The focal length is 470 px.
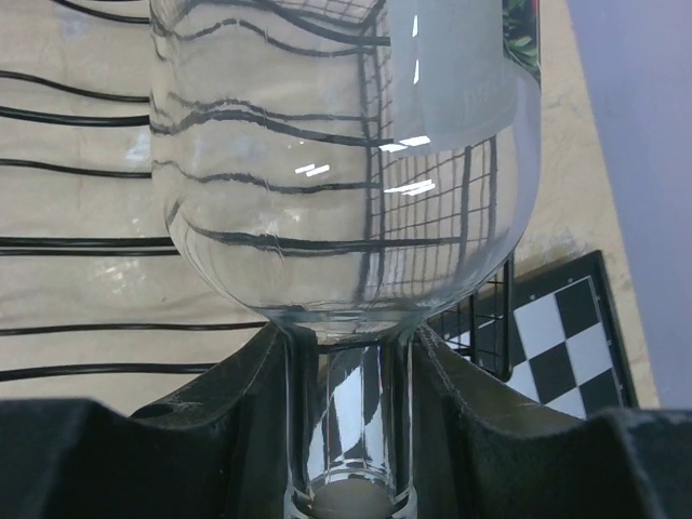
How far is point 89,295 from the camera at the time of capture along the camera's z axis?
0.246 metres

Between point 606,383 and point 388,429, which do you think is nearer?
point 388,429

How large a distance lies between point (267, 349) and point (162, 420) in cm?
4.5

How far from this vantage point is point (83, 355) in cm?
24.5

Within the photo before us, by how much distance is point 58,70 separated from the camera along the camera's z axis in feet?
0.791

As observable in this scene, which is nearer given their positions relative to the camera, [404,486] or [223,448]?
[223,448]

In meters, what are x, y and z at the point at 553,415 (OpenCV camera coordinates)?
(0.032, 0.024, 0.072)

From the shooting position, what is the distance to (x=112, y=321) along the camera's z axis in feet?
0.819

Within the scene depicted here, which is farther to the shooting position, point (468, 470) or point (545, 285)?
point (545, 285)

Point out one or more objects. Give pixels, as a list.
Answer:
- clear glass wine bottle (341, 162)

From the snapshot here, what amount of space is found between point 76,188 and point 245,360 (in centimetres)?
19.4

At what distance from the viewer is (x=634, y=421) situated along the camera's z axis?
3.7 cm

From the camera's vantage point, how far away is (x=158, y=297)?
257mm

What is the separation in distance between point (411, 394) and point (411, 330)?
0.017 meters

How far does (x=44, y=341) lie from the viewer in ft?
0.785

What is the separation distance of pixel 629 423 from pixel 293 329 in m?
0.087

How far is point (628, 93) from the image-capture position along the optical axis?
0.360 meters

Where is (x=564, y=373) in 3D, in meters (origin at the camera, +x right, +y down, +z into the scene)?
(0.155, 0.081, 0.328)
